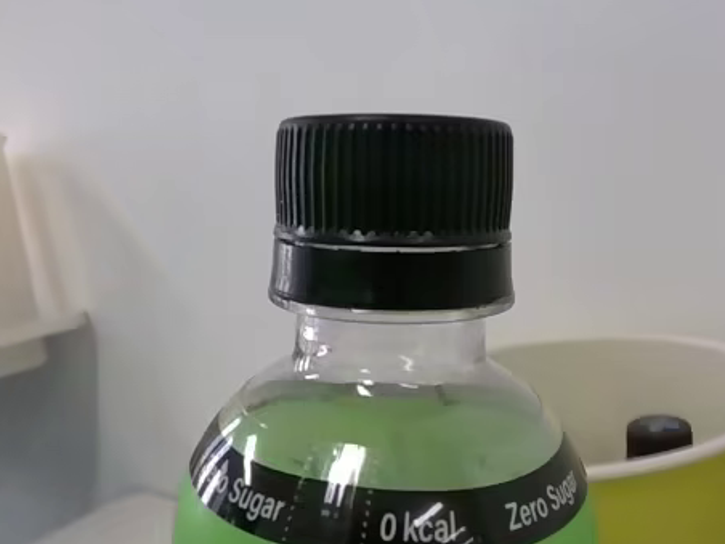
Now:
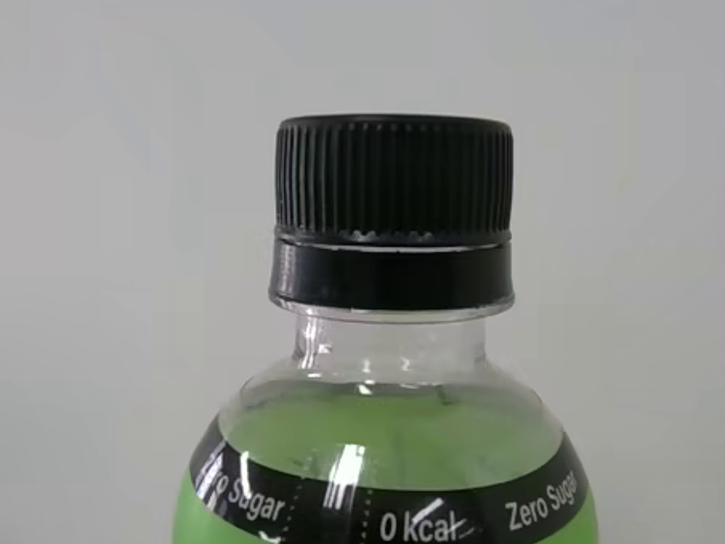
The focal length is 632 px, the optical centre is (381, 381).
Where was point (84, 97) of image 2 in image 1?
out of view
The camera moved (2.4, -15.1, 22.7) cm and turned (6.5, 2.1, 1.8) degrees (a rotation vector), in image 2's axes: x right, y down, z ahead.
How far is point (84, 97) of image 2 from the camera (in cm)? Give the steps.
In image 1: out of view, so can't triangulate
Depth by eye: about 28.1 cm
